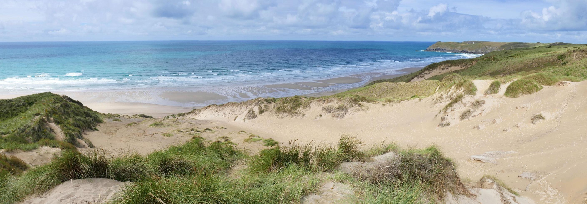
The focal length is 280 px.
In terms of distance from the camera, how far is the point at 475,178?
7141 millimetres

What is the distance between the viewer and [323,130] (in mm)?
15938

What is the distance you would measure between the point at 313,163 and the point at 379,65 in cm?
6808

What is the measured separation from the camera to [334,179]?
13.7ft

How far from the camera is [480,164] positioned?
820 centimetres

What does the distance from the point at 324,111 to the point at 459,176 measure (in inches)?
496

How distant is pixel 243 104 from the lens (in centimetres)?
2120

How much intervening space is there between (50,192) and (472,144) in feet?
39.3

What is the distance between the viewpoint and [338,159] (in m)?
5.06

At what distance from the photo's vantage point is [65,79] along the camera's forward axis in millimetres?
41500

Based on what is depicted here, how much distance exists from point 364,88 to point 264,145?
19532 mm

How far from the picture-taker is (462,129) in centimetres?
1206

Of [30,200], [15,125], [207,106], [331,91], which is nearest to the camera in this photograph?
[30,200]

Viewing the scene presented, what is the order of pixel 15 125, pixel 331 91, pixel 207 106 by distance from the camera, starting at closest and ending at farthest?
pixel 15 125 < pixel 207 106 < pixel 331 91

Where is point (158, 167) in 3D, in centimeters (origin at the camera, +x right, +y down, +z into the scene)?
(-234, 114, 491)

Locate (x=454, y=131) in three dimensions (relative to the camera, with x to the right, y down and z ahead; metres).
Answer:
(6.92, 1.29, 12.20)

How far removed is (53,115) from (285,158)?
10918 millimetres

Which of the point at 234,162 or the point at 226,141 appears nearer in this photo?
the point at 234,162

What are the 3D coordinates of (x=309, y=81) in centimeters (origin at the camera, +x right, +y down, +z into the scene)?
(240, -300, 4191)

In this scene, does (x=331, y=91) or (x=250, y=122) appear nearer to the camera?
(x=250, y=122)

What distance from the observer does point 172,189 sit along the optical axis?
3.30 metres

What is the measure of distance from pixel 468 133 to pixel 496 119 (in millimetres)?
1261

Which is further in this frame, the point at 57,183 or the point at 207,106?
the point at 207,106
